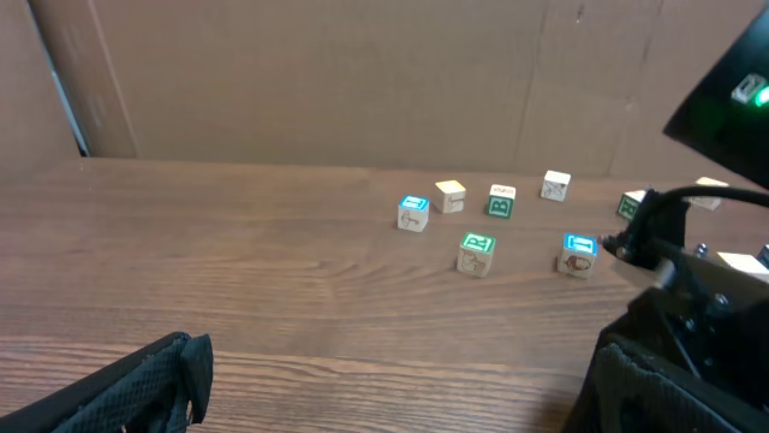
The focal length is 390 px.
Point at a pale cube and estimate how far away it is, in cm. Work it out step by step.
Location: (415, 205)
Opposite edges: (410, 229), (416, 196)
Size in pixels = sqrt((416 - 410)^2 + (229 - 196)^2) = 34 px
True size: about 3.9 cm
Depth = focal length * true size / size in pixels = 390 * 3.9 / 34 = 44.7 cm
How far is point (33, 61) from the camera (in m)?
0.605
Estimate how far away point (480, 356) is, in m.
0.303
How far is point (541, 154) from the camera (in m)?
0.609
